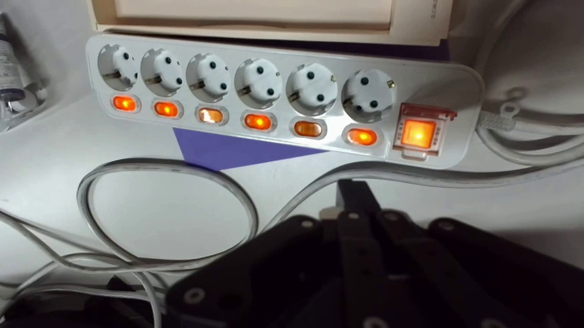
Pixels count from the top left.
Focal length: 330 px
- The square main switch at pixel x=419, y=133 is how far from the camera?
- 24.1 centimetres
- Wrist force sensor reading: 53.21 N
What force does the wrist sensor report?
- 53.21 N
- Pick the farther one: the point at x=53, y=93 or the white power strip at pixel x=228, y=98.
- the point at x=53, y=93
- need distance the square main switch at pixel x=419, y=133 to the white power strip at pixel x=228, y=98
- 14.8 centimetres
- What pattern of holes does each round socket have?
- Two round holes
- How much distance separates the camera from the point at x=238, y=20?
- 27.9 centimetres
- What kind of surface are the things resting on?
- A plain white surface
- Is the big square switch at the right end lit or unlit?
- Lit
